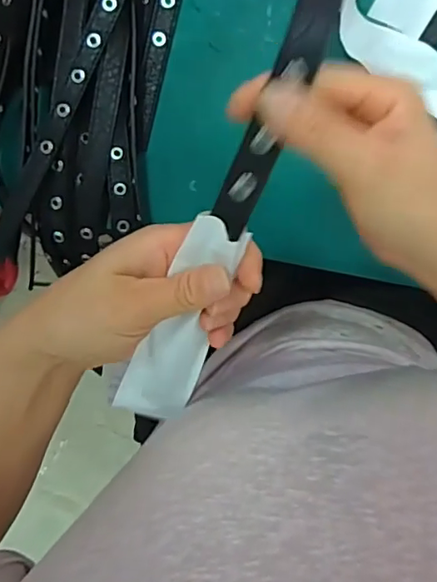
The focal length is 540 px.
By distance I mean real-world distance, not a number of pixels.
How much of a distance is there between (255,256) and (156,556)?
0.479 feet

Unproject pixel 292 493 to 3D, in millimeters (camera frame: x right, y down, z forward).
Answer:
(36, 95, 260)

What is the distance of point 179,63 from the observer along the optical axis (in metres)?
0.42

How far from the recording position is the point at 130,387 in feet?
1.12

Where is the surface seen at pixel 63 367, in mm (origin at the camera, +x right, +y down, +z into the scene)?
(-85, 41, 310)

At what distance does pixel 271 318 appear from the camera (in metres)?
0.51

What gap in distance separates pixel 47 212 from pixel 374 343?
29.9 centimetres

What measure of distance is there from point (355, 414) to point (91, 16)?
1.116ft

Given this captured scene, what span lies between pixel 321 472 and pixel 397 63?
287mm

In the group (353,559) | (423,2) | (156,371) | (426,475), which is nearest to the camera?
(353,559)

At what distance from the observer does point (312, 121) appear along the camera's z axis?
0.22 m

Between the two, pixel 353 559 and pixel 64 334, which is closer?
pixel 353 559

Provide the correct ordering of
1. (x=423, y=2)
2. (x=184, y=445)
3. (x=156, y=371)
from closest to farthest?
(x=184, y=445)
(x=156, y=371)
(x=423, y=2)

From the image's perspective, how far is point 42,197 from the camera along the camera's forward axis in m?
0.44

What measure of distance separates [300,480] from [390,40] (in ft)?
1.03

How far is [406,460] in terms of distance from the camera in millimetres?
262

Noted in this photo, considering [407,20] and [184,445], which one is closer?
[184,445]

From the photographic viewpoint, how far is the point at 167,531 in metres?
0.26

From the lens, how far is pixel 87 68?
0.41 metres

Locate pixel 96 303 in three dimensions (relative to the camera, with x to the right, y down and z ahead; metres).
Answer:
(-0.061, 0.006, 0.279)

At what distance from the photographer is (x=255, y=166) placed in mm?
256

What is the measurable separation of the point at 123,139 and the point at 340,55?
0.18 m

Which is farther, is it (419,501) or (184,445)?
(184,445)
